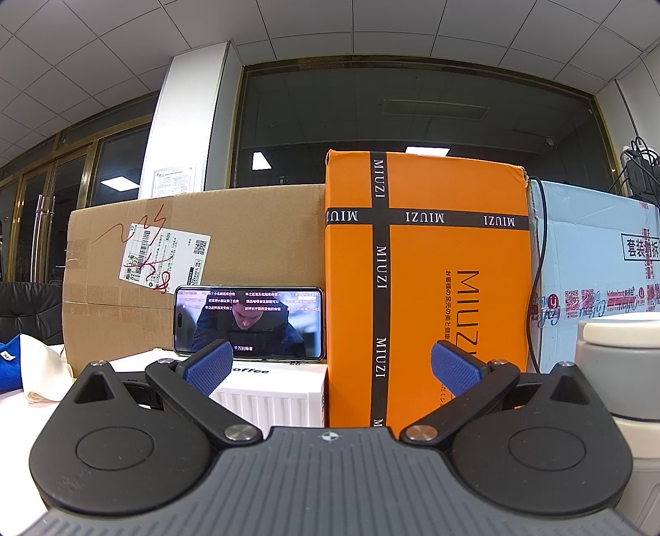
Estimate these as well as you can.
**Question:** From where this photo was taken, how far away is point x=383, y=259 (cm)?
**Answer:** around 27.0 centimetres

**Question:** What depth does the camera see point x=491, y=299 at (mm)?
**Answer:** around 270 millimetres

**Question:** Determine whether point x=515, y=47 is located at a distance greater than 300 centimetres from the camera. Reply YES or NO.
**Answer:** NO

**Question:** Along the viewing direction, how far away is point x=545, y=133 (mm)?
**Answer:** around 2745 millimetres

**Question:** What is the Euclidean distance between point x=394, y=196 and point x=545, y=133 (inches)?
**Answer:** around 150.9 inches

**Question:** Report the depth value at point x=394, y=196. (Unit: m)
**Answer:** around 0.271 metres

